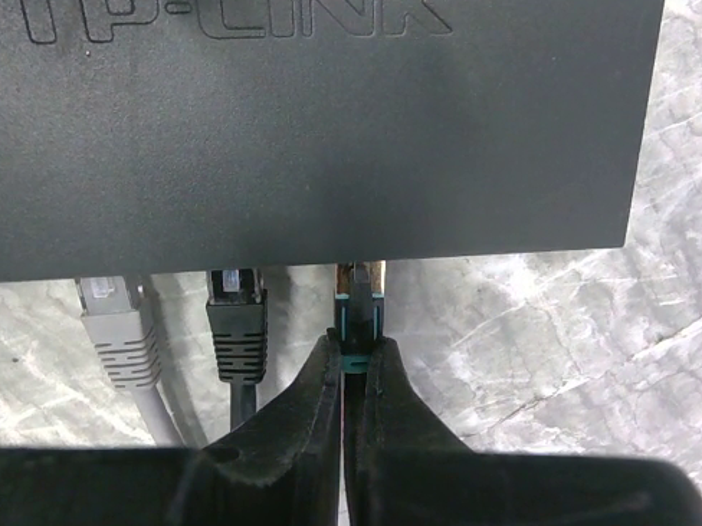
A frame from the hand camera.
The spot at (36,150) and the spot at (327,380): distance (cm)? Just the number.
6.8
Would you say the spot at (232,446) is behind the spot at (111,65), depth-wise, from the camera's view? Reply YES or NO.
NO.
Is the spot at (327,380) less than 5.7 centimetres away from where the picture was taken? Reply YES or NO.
NO.
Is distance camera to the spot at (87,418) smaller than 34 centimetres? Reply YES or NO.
YES.
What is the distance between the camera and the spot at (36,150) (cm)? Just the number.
10.5
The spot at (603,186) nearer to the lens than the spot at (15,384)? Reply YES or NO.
YES.
